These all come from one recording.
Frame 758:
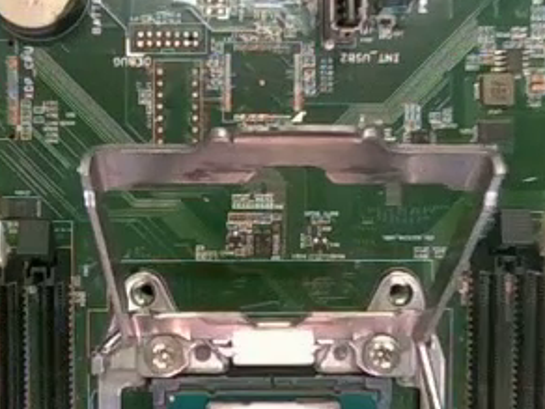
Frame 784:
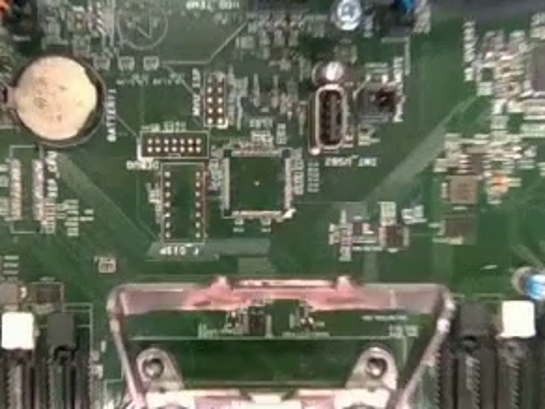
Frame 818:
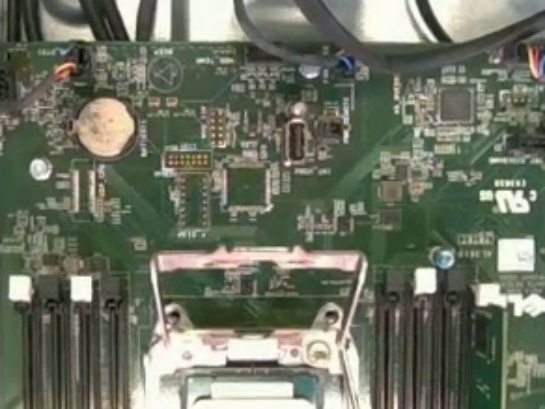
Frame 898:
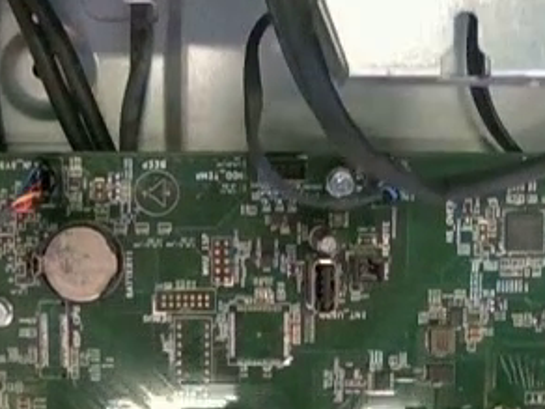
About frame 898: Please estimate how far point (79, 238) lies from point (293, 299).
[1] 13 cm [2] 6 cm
[2] 6 cm
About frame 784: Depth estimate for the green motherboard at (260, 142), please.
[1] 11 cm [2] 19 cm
[2] 19 cm
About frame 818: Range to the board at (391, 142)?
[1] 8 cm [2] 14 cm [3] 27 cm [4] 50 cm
[3] 27 cm
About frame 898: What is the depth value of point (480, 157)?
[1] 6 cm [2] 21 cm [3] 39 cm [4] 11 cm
[2] 21 cm
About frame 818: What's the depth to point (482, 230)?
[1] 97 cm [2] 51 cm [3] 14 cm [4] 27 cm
[4] 27 cm
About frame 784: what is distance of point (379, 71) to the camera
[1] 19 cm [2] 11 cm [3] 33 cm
[1] 19 cm
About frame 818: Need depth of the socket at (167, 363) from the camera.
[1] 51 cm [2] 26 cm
[2] 26 cm
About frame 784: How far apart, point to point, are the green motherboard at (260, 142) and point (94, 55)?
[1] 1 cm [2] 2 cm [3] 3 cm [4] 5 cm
[4] 5 cm
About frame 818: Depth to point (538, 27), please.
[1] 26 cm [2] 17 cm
[1] 26 cm
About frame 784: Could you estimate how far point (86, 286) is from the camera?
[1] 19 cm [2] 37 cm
[1] 19 cm
